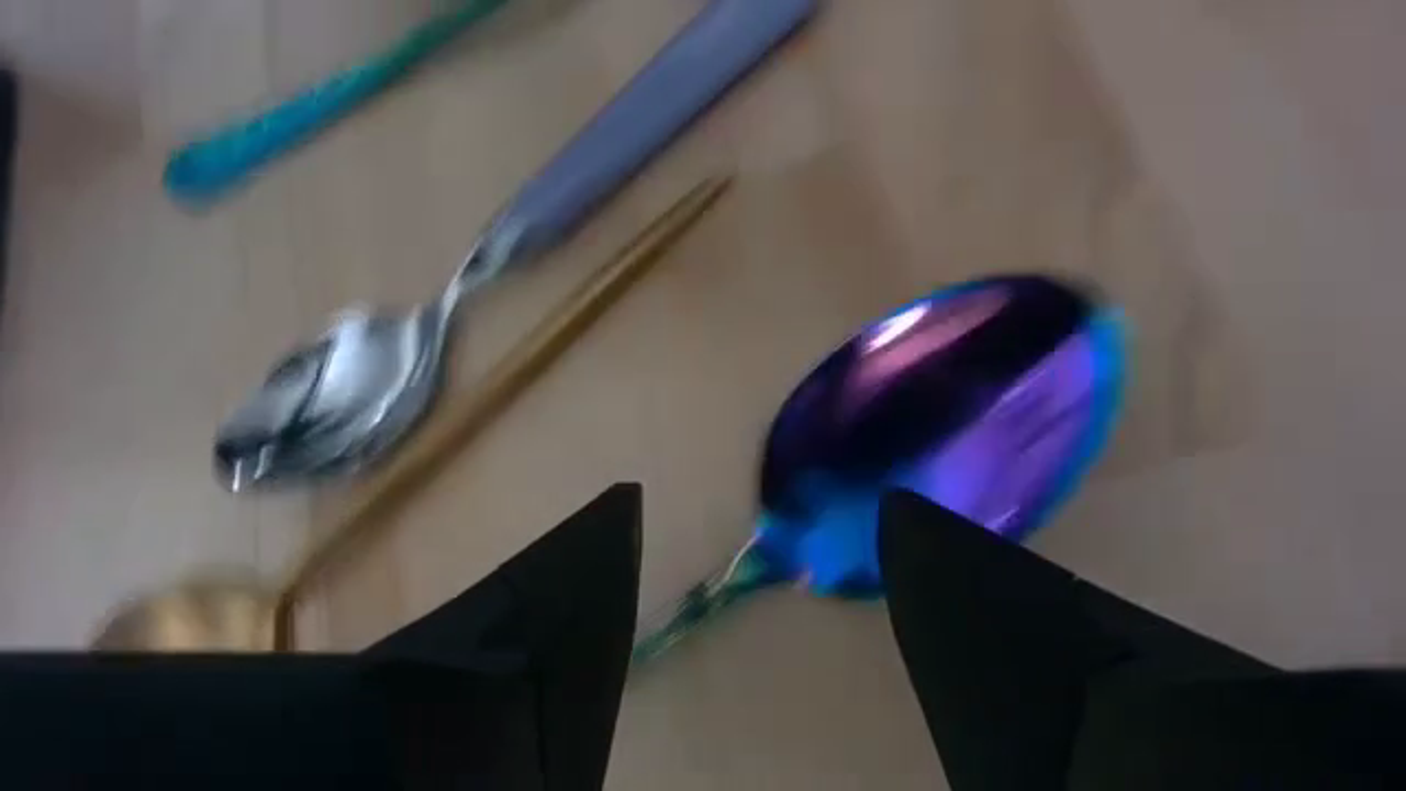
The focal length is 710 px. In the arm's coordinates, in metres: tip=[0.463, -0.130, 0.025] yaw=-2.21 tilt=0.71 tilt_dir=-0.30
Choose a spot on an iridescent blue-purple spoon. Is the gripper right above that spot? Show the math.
Iridescent blue-purple spoon: at (947, 418)
Spot straight below the gripper: (776, 528)
Gap right in the image ≈ 0.026 m
Gap up in the image ≈ 0.013 m
Image right, in the arm's axes = (cos(yaw), sin(yaw)) = (cos(-2.21), sin(-2.21)) = (-0.597, -0.803)
Image up, in the arm's axes = (-sin(yaw), cos(yaw)) = (0.803, -0.597)
Move = gap right × image right + gap up × image up = 0.026 × (-0.597, -0.803) + 0.013 × (0.803, -0.597) = (-0.005, -0.029) m
New position = tip + move = (0.463, -0.130) + (-0.005, -0.029) = (0.458, -0.159) m
Distance to move = √((-0.005)² + (-0.029)²) = 0.029 m
Lined up (within 0.02 m)? 0.029 ≥ 0.02, so no
